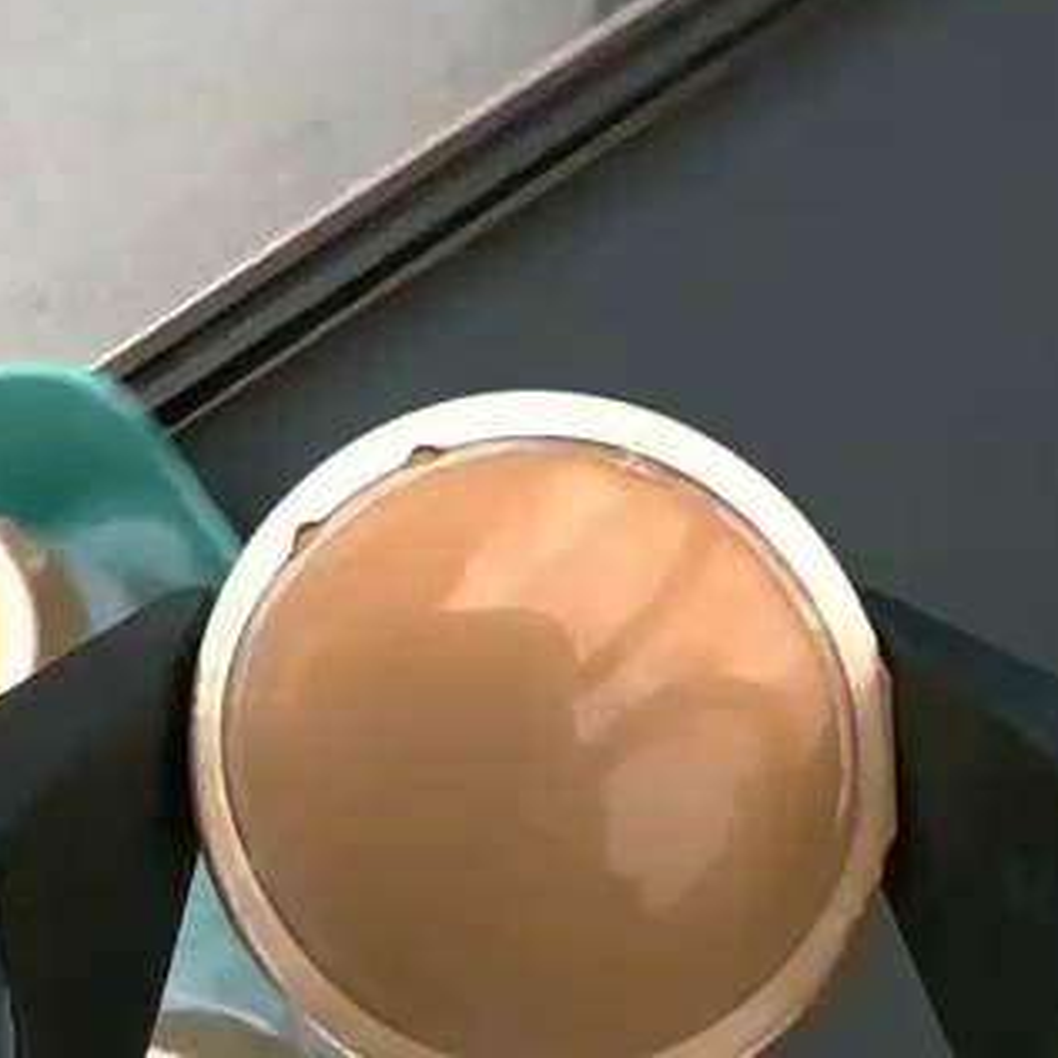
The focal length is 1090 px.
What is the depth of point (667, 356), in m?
0.303
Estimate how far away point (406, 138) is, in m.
1.194
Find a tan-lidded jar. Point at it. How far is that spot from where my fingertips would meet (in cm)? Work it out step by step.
Where the fingertips would meet: at (521, 657), depth ≈ 11.0 cm
Tan-lidded jar: at (540, 758), depth ≈ 8.8 cm
Ahead = object depth − fingertip depth = 8.8 − 11.0 = -2.2 cm
Right of the fingertips ≈ 0.0 cm
Down from the fingertips ≈ 0.5 cm
Distance = √(ahead² + right² + down²) = √((-2.2)² + 0.0² + 0.5²) = 2.3 cm
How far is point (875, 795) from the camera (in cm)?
8.9
